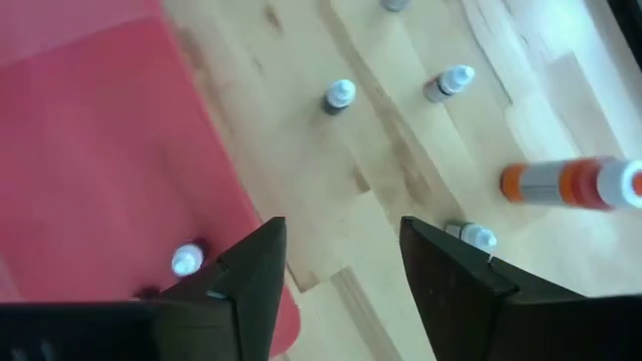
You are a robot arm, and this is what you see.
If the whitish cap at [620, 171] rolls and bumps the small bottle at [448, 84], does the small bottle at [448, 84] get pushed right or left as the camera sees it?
left
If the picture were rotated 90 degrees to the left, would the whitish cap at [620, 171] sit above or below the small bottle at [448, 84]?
above
